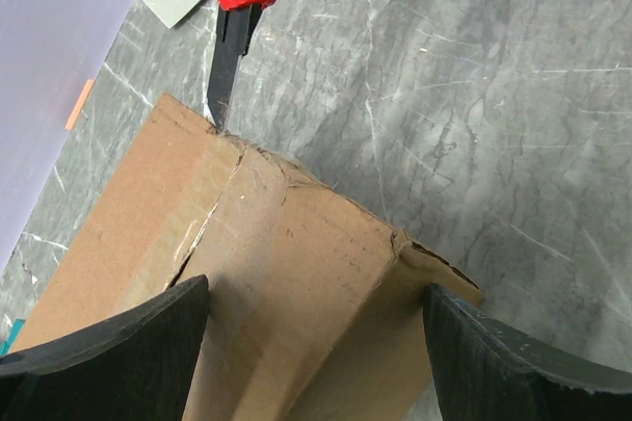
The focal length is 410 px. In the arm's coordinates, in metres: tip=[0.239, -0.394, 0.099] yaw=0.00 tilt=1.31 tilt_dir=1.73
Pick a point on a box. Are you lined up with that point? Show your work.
Box: at (313, 369)
Spot straight below the gripper: (315, 291)
Offset right in the picture ≈ 0.010 m
Offset up in the picture ≈ -0.029 m
Picture right, in the arm's axes = (cos(yaw), sin(yaw)) = (cos(0.00), sin(0.00)) = (1.000, 0.000)
Picture up, in the arm's axes = (-sin(yaw), cos(yaw)) = (0.000, 1.000)
Move = offset right × picture right + offset up × picture up = 0.010 × (1.000, 0.000) + (-0.029) × (0.000, 1.000) = (0.010, -0.029) m
Goal = tip + move = (0.239, -0.394) + (0.010, -0.029) = (0.249, -0.423) m
Distance to move = √(0.010² + (-0.029)²) = 0.031 m
Lined up (within 0.02 m)? 0.031 ≥ 0.02, so no
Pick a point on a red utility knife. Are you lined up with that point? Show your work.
Red utility knife: at (241, 8)
Spot straight below the gripper: (315, 291)
Offset right in the picture ≈ -0.017 m
Offset up in the picture ≈ 0.116 m
Picture right, in the arm's axes = (cos(yaw), sin(yaw)) = (cos(0.00), sin(0.00)) = (1.000, 0.000)
Picture up, in the arm's axes = (-sin(yaw), cos(yaw)) = (0.000, 1.000)
Move = offset right × picture right + offset up × picture up = -0.017 × (1.000, 0.000) + 0.116 × (0.000, 1.000) = (-0.017, 0.116) m
Goal = tip + move = (0.239, -0.394) + (-0.017, 0.116) = (0.222, -0.278) m
Distance to move = √((-0.017)² + 0.116²) = 0.117 m
Lined up (within 0.02 m)? 0.117 ≥ 0.02, so no
